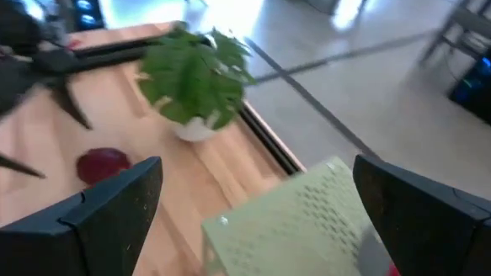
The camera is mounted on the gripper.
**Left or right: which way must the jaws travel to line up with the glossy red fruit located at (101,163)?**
Left

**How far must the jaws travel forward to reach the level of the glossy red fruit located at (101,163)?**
28.3 cm

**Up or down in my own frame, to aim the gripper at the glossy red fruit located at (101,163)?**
Down

